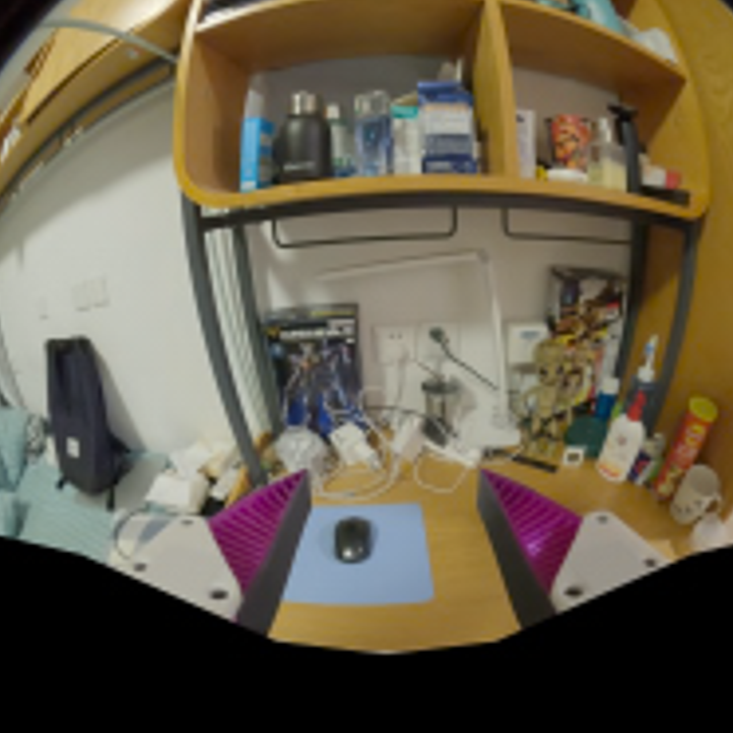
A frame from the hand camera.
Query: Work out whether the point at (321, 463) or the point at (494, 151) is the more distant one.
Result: Looks like the point at (321, 463).
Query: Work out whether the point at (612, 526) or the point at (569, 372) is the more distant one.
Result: Looks like the point at (569, 372).
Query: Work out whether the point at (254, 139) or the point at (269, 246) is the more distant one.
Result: Looks like the point at (269, 246).
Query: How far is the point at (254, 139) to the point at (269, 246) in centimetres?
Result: Estimated: 30.5 cm.
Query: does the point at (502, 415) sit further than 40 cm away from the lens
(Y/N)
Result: Y
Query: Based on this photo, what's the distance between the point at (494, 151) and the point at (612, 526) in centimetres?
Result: Roughly 43.6 cm.
